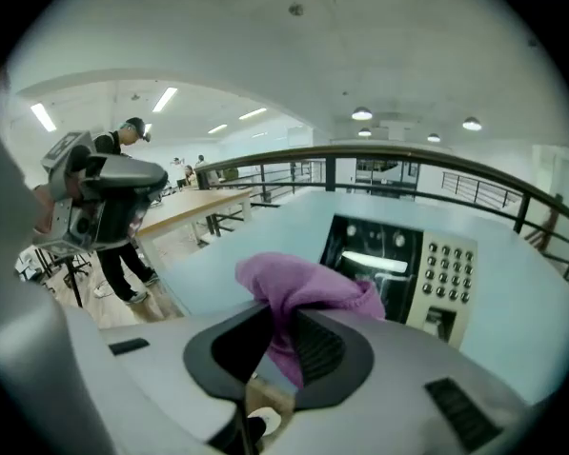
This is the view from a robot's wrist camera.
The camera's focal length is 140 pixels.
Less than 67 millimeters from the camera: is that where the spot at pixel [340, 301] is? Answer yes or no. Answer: No.
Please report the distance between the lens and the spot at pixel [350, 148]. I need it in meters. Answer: 0.719 meters.
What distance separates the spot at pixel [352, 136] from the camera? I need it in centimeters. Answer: 533.2 centimeters.
